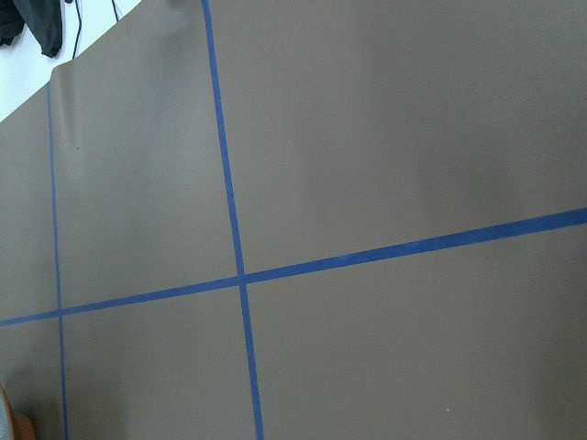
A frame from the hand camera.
I'd like to know the distance between pixel x=487, y=245 and pixel x=39, y=182. Give it in inches. -> 28.7 inches
I'd like to know the distance between pixel x=407, y=25 and pixel x=304, y=257. Give it in inches. -> 8.8 inches
I'd like to know the distance between pixel x=472, y=136 and pixel x=243, y=272. Give it in inches. -> 10.1 inches
what is distance of pixel x=243, y=272 to the camera
Give it in inches. -> 17.6 inches
Work out how far pixel x=487, y=245 is from the camera's viewpoint. Give it in inches. -> 12.2 inches
